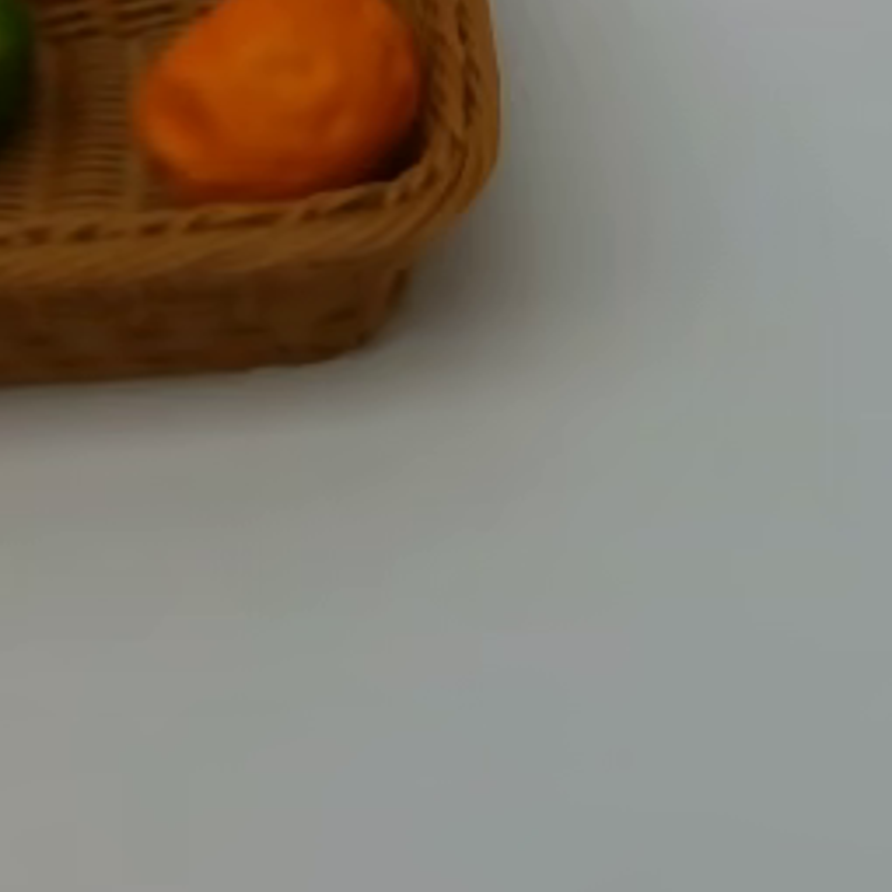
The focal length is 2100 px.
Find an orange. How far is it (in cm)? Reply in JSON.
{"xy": [281, 99], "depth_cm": 51.4}
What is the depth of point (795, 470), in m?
0.526
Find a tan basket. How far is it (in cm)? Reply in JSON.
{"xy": [57, 267], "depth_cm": 48.5}
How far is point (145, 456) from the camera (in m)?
0.536
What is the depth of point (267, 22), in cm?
52.0
